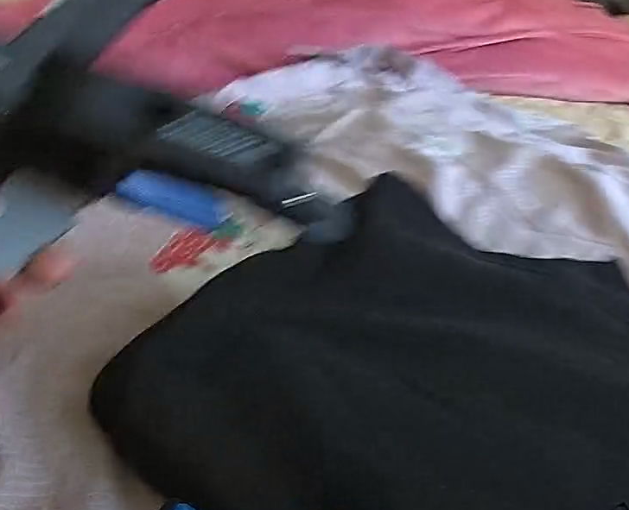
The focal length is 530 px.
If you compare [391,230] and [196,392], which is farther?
[391,230]

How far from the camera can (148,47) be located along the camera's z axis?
79.9 centimetres

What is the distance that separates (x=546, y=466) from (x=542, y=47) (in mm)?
786

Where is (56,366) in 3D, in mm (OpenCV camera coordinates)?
(-133, 49, 243)

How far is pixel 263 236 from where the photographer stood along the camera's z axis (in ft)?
1.111

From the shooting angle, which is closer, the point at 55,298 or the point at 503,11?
the point at 55,298

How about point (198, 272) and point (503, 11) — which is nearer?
point (198, 272)

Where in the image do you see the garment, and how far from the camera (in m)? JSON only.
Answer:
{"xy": [493, 402], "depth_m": 0.190}

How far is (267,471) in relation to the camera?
17.1 centimetres

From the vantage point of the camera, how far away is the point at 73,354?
0.253 m

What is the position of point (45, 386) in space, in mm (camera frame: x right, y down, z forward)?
(-134, 56, 231)

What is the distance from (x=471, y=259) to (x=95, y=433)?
205mm

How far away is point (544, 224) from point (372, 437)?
0.234 metres

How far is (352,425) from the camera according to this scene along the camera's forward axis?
176 millimetres

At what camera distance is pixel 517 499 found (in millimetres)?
150

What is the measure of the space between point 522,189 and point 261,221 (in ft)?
0.631

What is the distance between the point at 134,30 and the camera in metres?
0.871

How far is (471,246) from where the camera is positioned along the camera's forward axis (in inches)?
11.65
